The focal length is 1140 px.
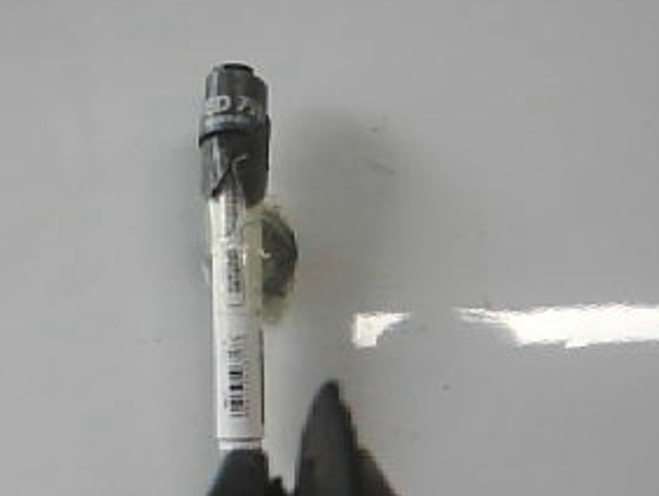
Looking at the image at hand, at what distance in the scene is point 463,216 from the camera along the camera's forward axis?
366 mm

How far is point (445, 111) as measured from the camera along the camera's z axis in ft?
1.221

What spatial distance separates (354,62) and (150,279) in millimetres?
96

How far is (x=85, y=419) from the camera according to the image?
35.2 cm

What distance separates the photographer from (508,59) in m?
0.376

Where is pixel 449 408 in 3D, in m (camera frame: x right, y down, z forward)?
(0.037, 0.050, 0.356)

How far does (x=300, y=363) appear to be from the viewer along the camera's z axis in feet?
1.170

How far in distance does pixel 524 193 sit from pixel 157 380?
0.428ft

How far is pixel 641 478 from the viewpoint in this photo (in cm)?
35.4

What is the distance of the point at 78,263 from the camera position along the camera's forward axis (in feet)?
1.181

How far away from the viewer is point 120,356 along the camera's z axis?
35.5cm

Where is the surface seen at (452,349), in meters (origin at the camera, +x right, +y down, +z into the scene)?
(0.038, 0.032, 0.359)

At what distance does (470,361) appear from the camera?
358 millimetres

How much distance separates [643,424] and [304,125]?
0.465 feet

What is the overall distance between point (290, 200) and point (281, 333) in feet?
0.140

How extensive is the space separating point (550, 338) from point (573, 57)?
0.092m

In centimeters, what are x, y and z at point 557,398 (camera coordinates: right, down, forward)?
(7.1, 4.7, 35.7)

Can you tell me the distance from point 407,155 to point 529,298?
0.060 m
